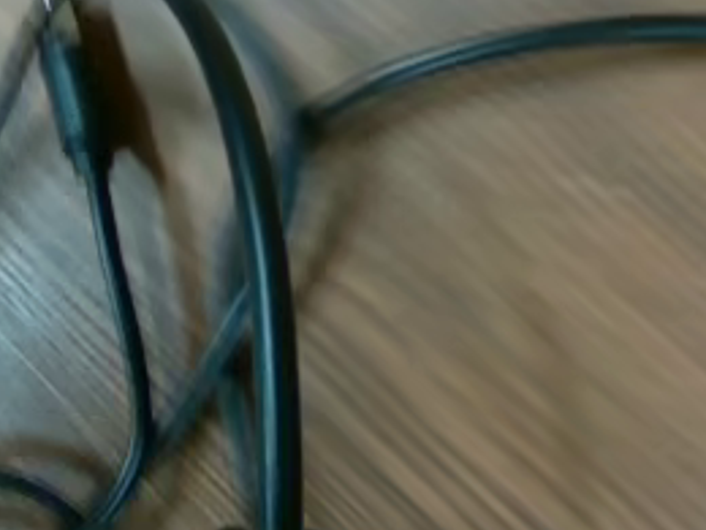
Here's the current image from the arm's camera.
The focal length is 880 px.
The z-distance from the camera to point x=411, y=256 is 13.1cm.
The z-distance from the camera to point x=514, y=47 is 12.5cm.
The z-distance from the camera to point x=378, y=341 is 13.3cm.
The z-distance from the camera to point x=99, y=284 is 14.3cm.
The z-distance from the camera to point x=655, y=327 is 12.4cm.
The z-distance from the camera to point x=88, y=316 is 14.4cm.
